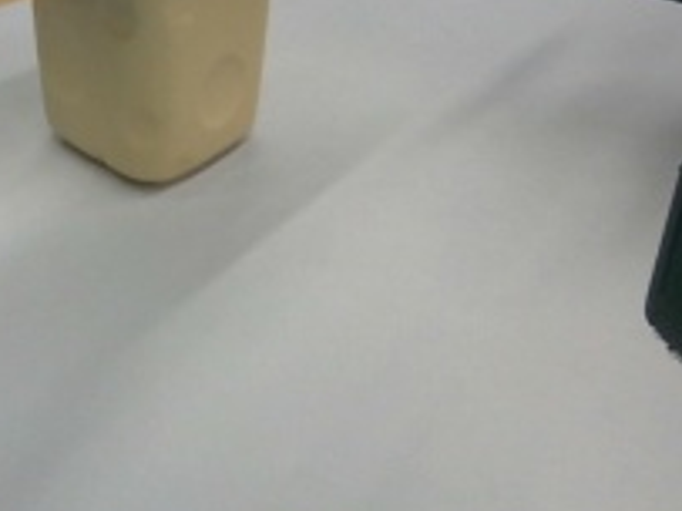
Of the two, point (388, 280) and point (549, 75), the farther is point (549, 75).
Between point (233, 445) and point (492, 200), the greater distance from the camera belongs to point (492, 200).
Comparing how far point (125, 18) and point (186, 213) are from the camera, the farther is point (186, 213).
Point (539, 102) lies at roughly 16.9 inches from the camera.
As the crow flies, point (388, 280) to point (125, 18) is 5.7 inches.
